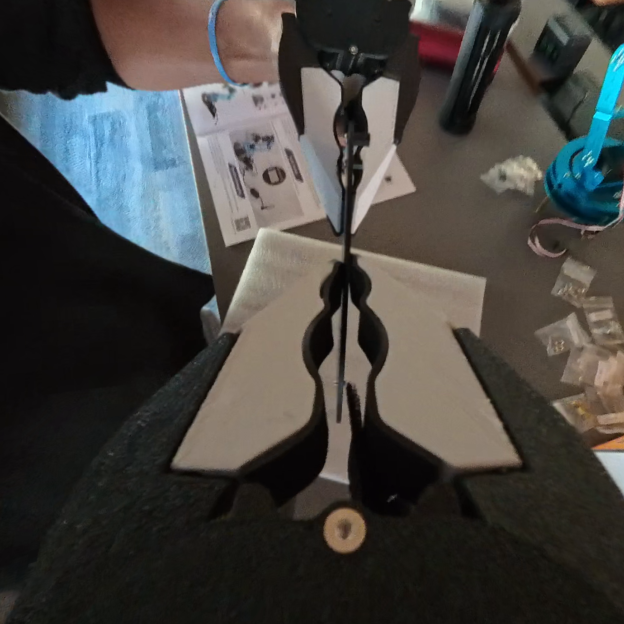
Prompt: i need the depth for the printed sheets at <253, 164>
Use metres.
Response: 0.558

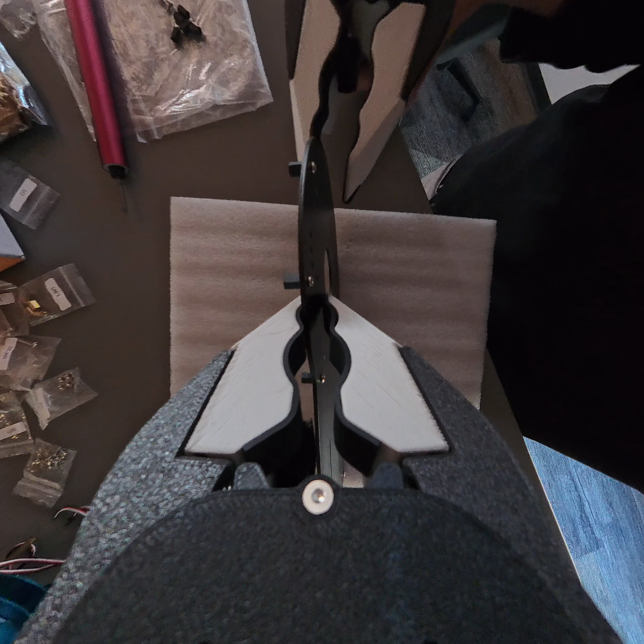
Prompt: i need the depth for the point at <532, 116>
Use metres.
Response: 1.278

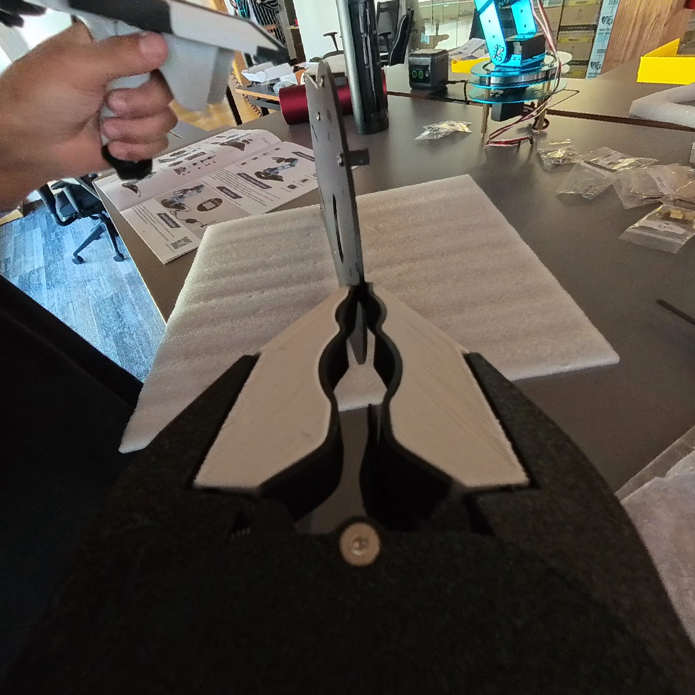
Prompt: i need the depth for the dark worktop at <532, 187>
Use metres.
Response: 0.345

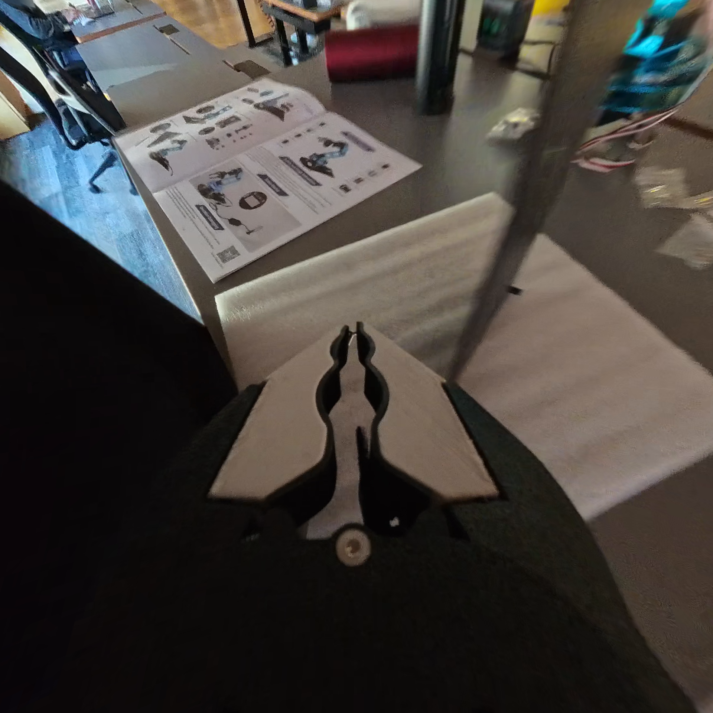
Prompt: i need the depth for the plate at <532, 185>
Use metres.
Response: 0.097

